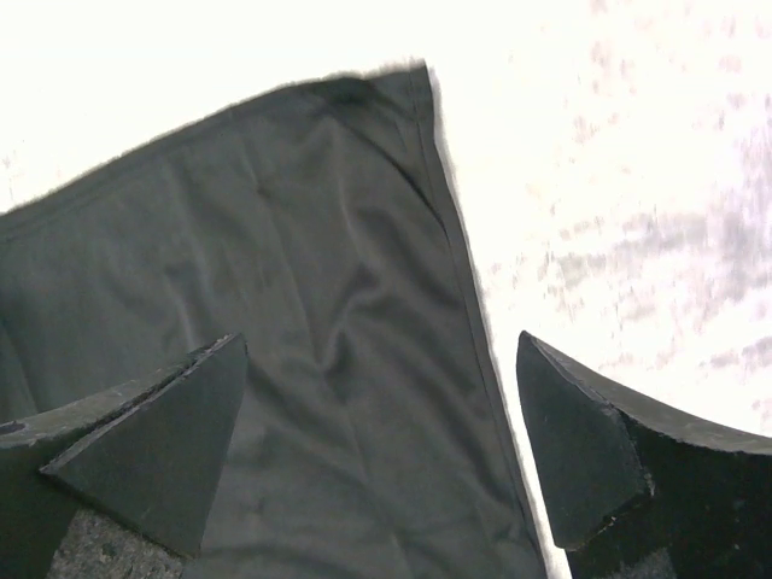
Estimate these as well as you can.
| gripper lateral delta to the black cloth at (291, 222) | left: 53mm |
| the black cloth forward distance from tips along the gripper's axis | 113mm |
